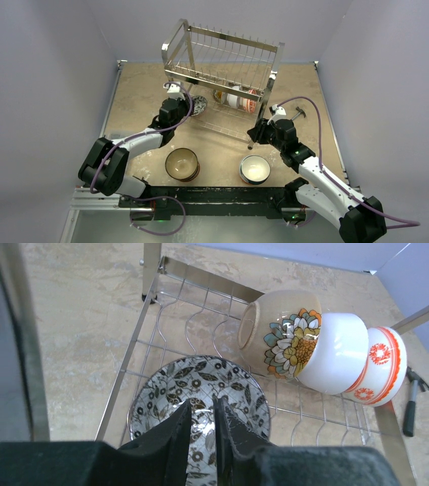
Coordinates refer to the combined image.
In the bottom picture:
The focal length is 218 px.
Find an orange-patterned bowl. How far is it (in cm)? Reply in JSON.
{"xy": [387, 364], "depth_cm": 25.4}
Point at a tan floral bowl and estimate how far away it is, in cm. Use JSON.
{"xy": [280, 334], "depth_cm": 22.1}
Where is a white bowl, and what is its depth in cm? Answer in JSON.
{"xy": [336, 351], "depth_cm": 24.2}
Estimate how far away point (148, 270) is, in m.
0.279
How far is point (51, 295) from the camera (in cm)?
29.1
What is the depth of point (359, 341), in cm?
24.0
